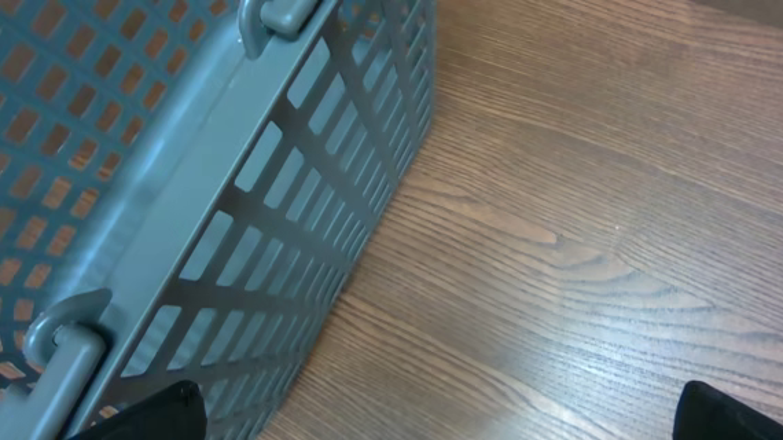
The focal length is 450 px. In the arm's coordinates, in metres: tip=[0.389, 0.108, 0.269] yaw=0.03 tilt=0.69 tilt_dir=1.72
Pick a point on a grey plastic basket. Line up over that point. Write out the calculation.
Grey plastic basket: at (213, 121)
Spot straight below the gripper: (463, 368)
Offset right in the image: about -0.066 m
Offset up in the image: about 0.077 m
Image right, in the arm's axes = (cos(yaw), sin(yaw)) = (cos(0.03), sin(0.03)) = (1.000, 0.030)
Image up, in the arm's axes = (-sin(yaw), cos(yaw)) = (-0.030, 1.000)
Move = offset right * image right + offset up * image up = -0.066 * (1.000, 0.030) + 0.077 * (-0.030, 1.000) = (-0.068, 0.075) m
Target = tip + move = (0.389, 0.108) + (-0.068, 0.075) = (0.321, 0.183) m
Length of the move = sqrt((-0.068)^2 + 0.075^2) = 0.101 m
Lined up before moving (within 0.02 m)? 0.101 >= 0.02, so no
